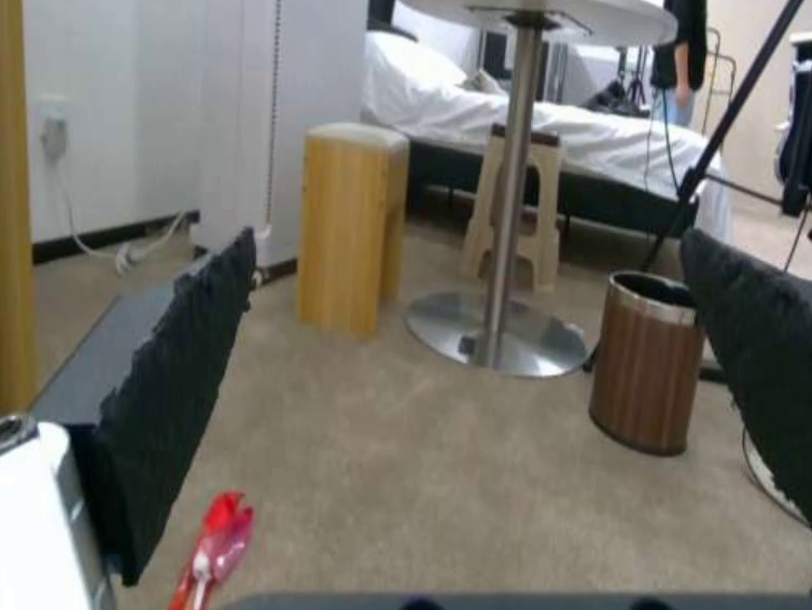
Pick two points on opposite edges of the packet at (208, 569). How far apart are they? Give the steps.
Physical size ≈ 5.6 cm
Edge pixels: (189, 562), (228, 577)
Size in pixels = √((228 - 189)² + (577 - 562)²) = 42 px
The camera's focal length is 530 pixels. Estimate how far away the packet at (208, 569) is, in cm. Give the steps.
Distance from the camera = focal length × physical size / size in pixels = 530 × 5.6 / 42 = 70.7 cm
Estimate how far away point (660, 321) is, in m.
1.09
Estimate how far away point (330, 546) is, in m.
0.79
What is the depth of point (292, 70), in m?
1.62
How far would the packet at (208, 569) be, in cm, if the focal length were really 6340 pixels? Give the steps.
Distance from the camera = focal length × physical size / size in pixels = 6340 × 5.6 / 42 = 845.3 cm
